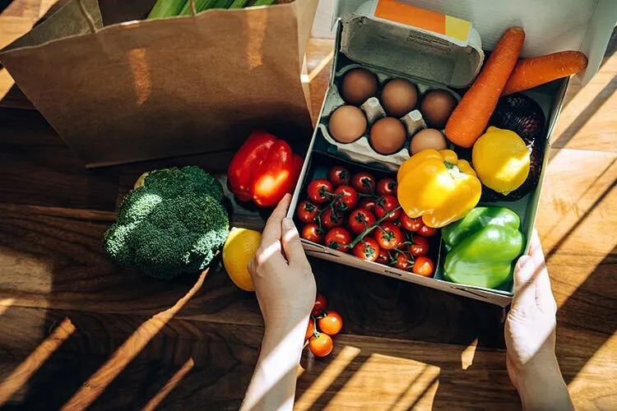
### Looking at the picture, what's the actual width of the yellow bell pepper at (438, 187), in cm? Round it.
9 cm.

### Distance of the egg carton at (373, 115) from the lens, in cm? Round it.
90 cm.

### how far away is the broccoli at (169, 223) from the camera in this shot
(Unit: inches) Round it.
35 in.

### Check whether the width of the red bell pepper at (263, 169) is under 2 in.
No.

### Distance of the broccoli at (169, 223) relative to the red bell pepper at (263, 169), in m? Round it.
0.12 m.

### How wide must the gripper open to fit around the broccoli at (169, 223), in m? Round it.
0.15 m.

